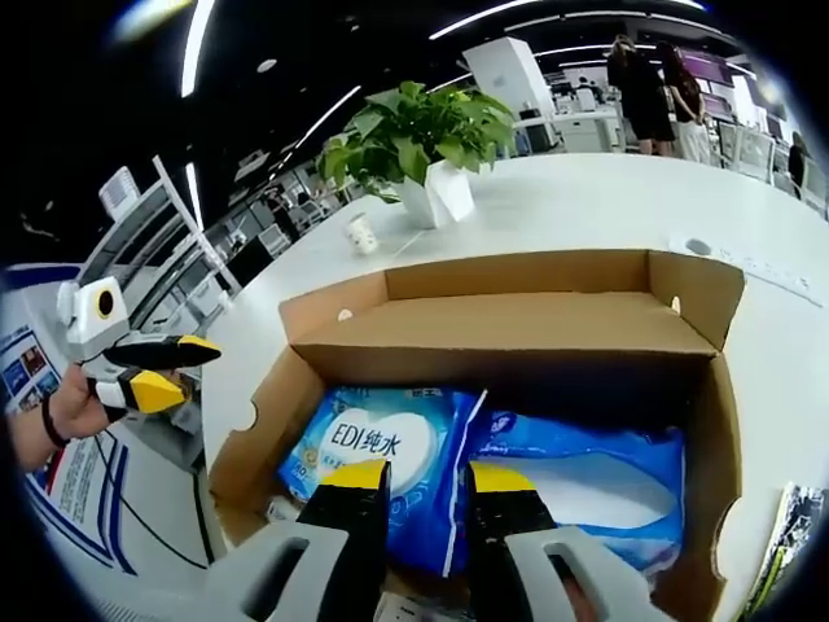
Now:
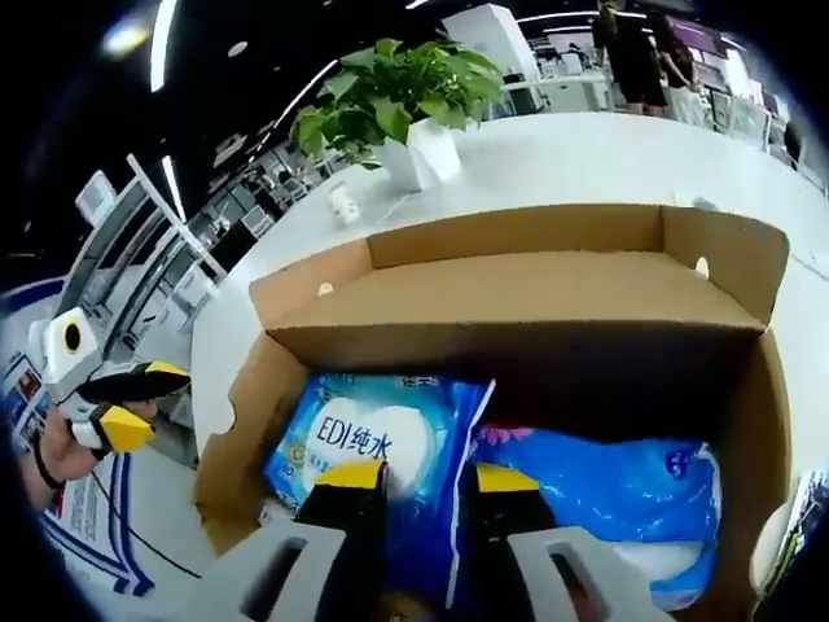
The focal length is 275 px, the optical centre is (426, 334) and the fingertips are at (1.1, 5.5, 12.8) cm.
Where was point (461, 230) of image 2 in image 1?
[471, 270]
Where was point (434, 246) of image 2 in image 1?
[446, 283]
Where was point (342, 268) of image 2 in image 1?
[361, 297]
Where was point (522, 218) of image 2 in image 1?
[526, 262]
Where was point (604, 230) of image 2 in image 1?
[597, 271]
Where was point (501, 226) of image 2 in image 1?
[508, 268]
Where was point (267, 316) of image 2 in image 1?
[292, 333]
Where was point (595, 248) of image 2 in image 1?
[587, 288]
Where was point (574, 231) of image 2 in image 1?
[570, 273]
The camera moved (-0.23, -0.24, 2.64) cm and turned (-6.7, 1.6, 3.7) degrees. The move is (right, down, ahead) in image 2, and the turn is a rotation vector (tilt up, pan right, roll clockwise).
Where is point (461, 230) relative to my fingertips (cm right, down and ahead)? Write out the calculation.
Same point in image 1: (471, 270)
Lens distortion: small
Without the rotation = (471, 270) rotated by (6.7, -1.6, -3.7) degrees = (459, 233)
Disparity in y = 233 - 230 = 3 px, too small to triangulate
Depth by eye ≈ 25.4 cm
Right of the camera ≈ 3.5 cm
Down from the camera ≈ -10.2 cm
From the fingertips = (right, down, depth) - fingertips = (3.5, -10.2, 25.4) - (1.1, 5.5, 12.8) = (2.4, -15.7, 12.6) cm
Between the fingers? no
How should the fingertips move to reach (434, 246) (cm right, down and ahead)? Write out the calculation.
Same point in image 1: (446, 283)
Lens distortion: small
Without the rotation = (446, 283) rotated by (6.7, -1.6, -3.7) degrees = (434, 248)
Disparity in y = 248 - 246 = 2 px, too small to triangulate
Depth by eye ≈ 27.7 cm
Right of the camera ≈ 0.9 cm
Down from the camera ≈ -9.1 cm
From the fingertips = (right, down, depth) - fingertips = (0.9, -9.1, 27.7) - (1.1, 5.5, 12.8) = (-0.2, -14.6, 14.9) cm
Between the fingers? no
